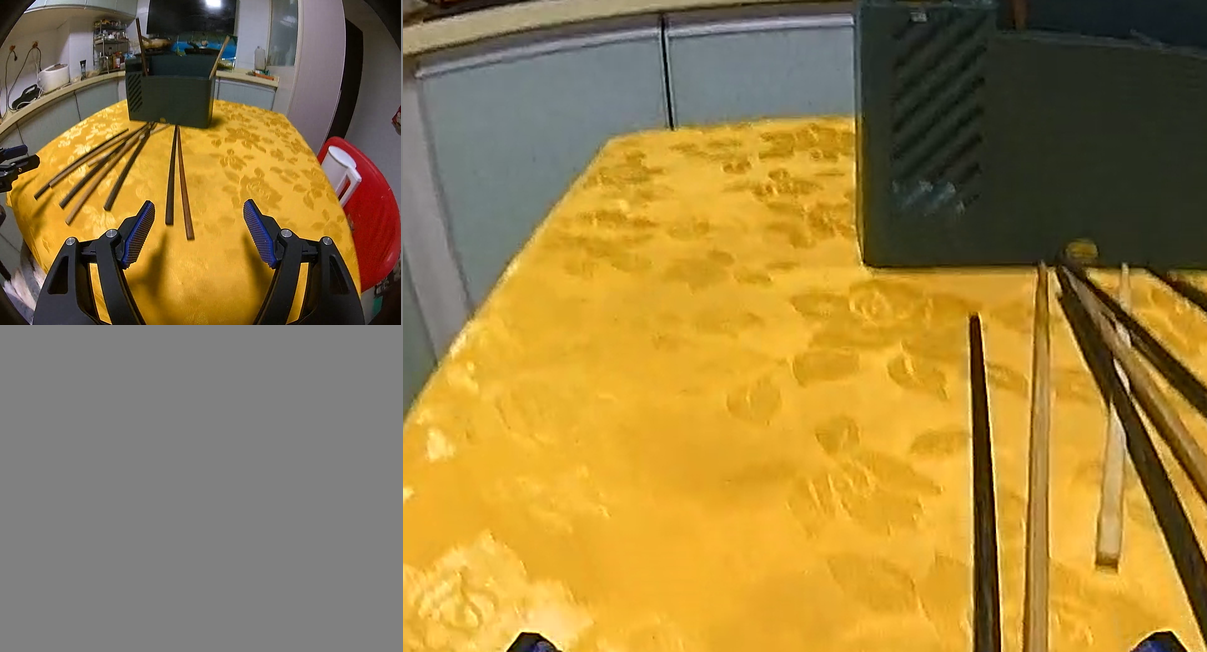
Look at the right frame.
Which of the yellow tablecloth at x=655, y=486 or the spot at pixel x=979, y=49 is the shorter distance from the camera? yellow tablecloth at x=655, y=486
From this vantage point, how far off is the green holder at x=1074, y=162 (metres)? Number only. 0.333
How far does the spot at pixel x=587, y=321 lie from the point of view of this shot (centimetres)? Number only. 33.5
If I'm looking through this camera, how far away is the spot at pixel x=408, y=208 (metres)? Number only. 1.073
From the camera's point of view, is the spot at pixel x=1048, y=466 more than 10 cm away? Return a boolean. True
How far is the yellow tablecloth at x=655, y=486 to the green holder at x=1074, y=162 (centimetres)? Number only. 23.3
